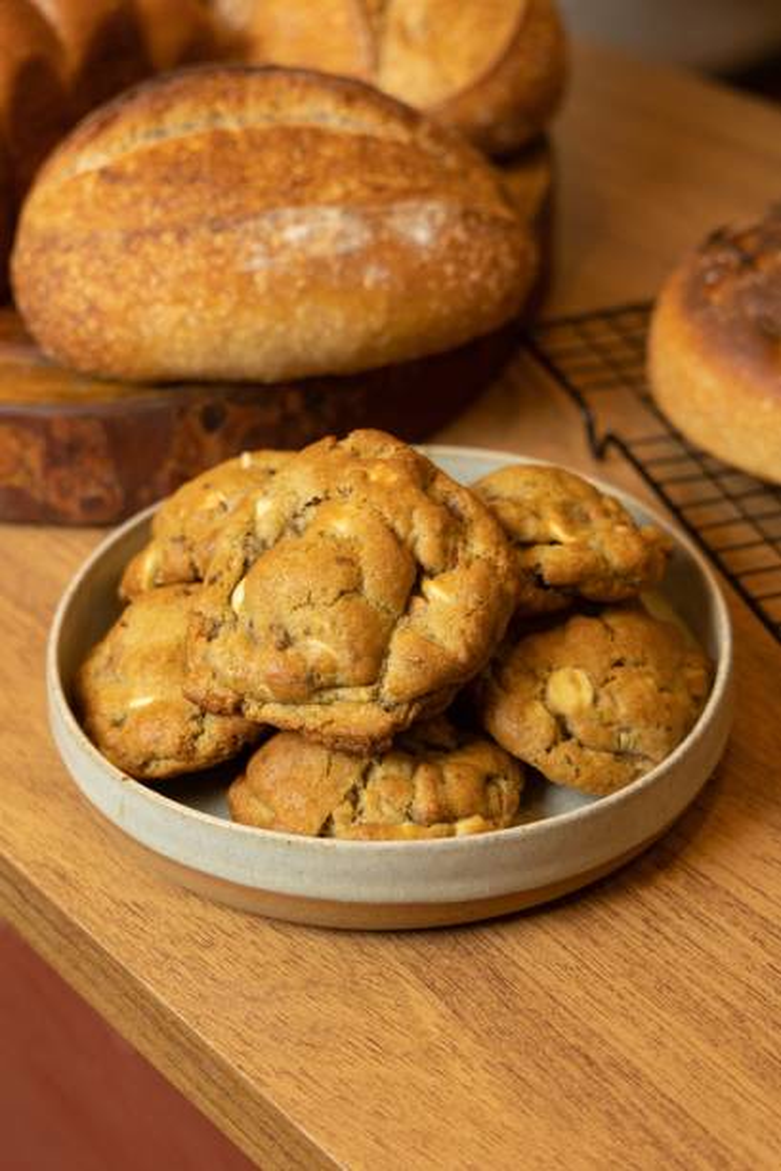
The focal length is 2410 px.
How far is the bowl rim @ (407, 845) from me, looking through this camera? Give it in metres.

0.706 metres

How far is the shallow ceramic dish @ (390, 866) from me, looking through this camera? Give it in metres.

0.711 metres

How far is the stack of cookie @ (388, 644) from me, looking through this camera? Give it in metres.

0.713 metres

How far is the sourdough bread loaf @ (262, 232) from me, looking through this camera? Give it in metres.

0.914 metres

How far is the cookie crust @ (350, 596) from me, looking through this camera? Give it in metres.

0.712 metres

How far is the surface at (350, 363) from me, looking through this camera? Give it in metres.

0.934 metres

